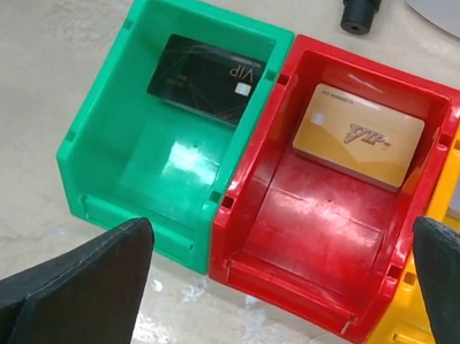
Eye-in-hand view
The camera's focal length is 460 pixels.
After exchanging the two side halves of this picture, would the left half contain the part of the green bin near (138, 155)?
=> no
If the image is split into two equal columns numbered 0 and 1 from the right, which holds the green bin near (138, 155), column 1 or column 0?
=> column 1
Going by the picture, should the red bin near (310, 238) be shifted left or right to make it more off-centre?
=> right
